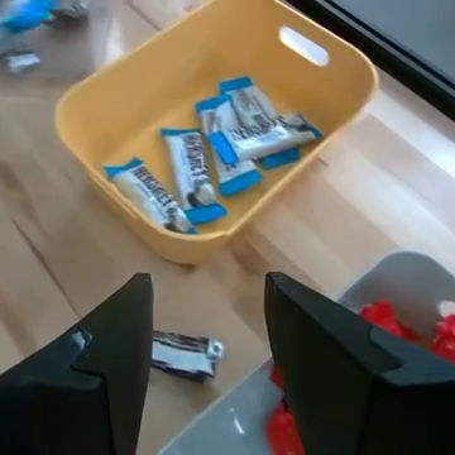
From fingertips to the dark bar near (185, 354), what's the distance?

16.5 cm

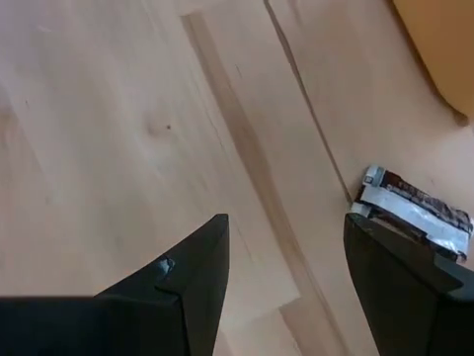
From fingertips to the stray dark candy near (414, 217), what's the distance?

8.6 cm

